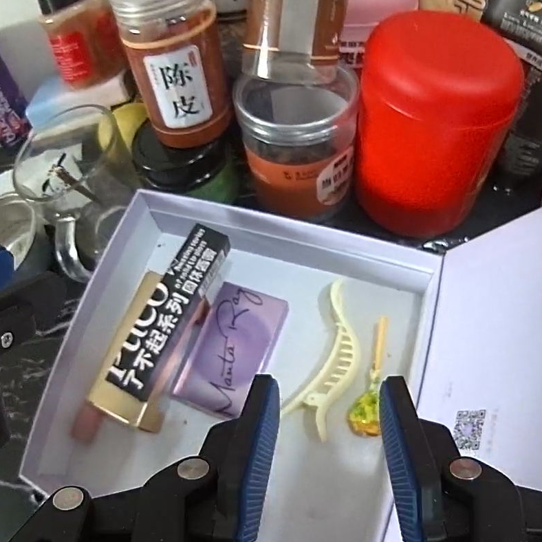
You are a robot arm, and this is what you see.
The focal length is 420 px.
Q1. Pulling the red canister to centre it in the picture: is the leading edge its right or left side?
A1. Left.

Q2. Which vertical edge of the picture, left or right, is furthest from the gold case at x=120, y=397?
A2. Right.

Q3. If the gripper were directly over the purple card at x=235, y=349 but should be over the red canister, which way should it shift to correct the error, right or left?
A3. Right.

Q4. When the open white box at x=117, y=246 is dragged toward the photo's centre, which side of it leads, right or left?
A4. Right.

